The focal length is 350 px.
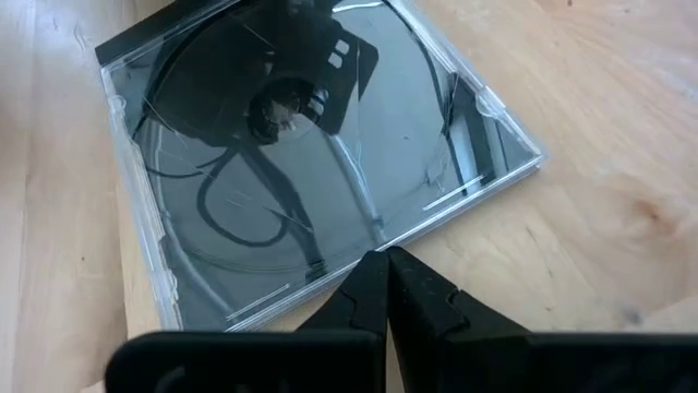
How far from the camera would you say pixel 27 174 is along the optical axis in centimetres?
18.1

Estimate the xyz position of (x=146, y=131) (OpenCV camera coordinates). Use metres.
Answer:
(-0.094, -0.031, 0.162)

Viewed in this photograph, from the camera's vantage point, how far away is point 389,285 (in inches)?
3.41

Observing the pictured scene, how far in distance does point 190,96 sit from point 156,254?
7.2cm

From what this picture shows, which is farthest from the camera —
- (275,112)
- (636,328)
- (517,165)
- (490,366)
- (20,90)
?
(20,90)

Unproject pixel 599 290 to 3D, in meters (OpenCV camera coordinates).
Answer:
(0.069, 0.026, 0.098)

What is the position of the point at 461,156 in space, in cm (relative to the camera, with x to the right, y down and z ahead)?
(3.8, -1.5, 12.3)

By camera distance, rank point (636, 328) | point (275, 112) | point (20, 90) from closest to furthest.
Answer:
point (636, 328)
point (275, 112)
point (20, 90)

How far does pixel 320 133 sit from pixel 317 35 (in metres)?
0.049

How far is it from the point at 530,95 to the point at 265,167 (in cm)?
10.2

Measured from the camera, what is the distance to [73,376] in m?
0.128

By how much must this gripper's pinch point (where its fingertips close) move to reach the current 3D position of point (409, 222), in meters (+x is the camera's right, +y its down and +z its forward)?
(0.009, -0.011, 0.011)

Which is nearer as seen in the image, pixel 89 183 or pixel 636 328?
pixel 636 328

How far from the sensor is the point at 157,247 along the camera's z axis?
14.0cm

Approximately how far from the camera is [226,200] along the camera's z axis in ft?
0.454

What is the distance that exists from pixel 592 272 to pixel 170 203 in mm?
152

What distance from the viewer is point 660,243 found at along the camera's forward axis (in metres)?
0.099

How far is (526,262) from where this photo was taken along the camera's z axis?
0.106 metres

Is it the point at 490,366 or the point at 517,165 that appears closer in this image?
the point at 490,366

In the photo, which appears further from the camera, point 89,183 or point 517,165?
point 89,183

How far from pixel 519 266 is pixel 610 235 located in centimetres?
2.7

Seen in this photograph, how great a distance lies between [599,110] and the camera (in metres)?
0.119

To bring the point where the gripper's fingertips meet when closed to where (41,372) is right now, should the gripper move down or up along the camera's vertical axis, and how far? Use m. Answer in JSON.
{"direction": "down", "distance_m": 0.047}

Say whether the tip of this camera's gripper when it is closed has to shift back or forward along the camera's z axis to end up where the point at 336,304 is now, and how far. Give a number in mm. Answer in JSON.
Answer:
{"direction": "back", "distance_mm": 41}

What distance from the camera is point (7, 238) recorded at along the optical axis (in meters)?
0.166

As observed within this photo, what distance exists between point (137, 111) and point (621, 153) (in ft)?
0.647

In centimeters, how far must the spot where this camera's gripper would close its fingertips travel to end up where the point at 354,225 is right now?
2.0
